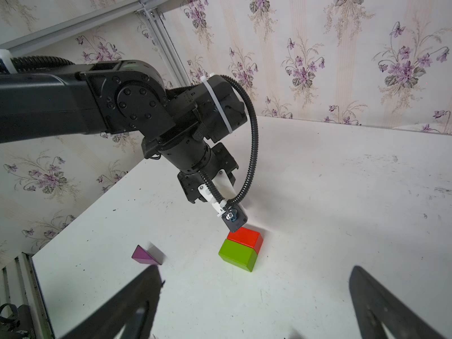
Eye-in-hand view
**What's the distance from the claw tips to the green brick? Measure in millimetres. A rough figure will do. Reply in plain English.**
About 258 mm from the green brick.

